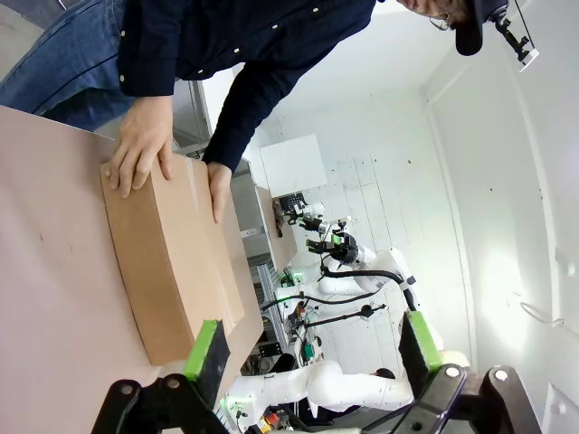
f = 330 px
Estimate the distance that separates the spot at x=418, y=187 and the spot at x=267, y=165. Report lengths in centimetres. Roughly is fine. Answer: 162 cm
Next, the distance between the spot at x=438, y=171 and the box at pixel x=172, y=261. Report lengths in centimetres. Roughly is fine. Answer: 313 cm
Could you estimate how far the box at pixel x=172, y=261 is from the camera? Report lengths in centimetres. Roughly is fine. Answer: 47 cm
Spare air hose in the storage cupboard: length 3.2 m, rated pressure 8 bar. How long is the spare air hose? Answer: 3.2 m
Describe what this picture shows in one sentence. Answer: A sideways wrist-camera view of a person in a dark shirt and cap holding a cardboard box on a table, with green-tipped gripper fingers in front and white robot arms in the background.
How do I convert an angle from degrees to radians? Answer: Multiply the degrees by pi and divide by 180.
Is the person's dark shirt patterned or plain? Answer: It looks plain, with small light buttons.
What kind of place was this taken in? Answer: A white-walled robotics workspace
